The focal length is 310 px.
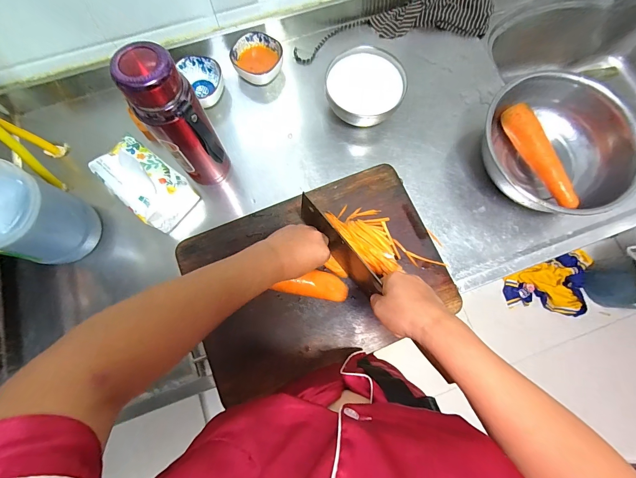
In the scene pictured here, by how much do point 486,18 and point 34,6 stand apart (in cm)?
85.2

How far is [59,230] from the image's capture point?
460 millimetres

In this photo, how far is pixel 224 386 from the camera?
44.9 cm

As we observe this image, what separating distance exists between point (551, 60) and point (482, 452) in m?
1.05

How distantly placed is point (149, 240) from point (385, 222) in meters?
0.47

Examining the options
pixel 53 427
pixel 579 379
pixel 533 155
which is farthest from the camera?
pixel 579 379

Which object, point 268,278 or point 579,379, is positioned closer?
point 268,278

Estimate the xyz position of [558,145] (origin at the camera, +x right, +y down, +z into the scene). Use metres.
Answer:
(0.471, -0.182, 0.598)

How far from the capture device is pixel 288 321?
479mm

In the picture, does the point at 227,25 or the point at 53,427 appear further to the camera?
the point at 227,25

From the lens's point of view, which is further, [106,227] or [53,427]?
[106,227]

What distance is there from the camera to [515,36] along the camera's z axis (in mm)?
742

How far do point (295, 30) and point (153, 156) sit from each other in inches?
16.44

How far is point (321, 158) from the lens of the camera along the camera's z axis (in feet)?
1.90

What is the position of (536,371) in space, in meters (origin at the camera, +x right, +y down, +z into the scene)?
(1.006, 0.611, 1.412)

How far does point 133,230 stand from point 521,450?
2.163 feet

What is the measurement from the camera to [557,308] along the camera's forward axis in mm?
1374

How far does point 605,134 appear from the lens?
1.710 ft

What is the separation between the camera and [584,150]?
56.6 cm

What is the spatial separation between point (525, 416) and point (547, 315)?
4.773 ft

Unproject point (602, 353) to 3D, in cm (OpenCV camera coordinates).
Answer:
(128.7, 51.5, 138.5)

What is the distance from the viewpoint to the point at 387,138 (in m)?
0.60

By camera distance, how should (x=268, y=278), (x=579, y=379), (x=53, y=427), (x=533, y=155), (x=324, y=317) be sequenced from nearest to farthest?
(x=53, y=427), (x=268, y=278), (x=324, y=317), (x=533, y=155), (x=579, y=379)
